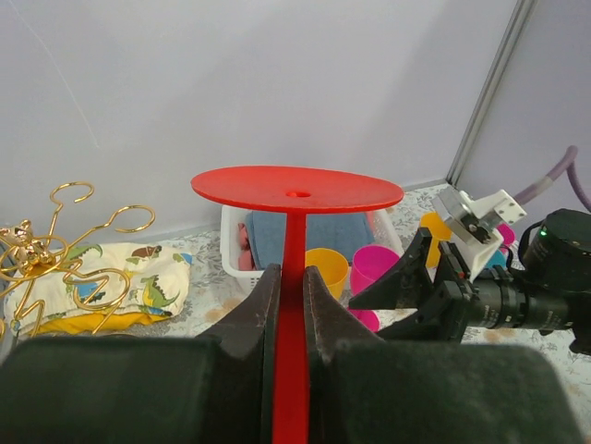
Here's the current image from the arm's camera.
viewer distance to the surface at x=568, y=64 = 77.7cm
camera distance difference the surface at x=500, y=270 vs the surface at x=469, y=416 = 30.5cm
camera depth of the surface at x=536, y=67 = 83.9cm
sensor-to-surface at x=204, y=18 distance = 60.0cm
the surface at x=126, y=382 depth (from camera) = 3.2cm
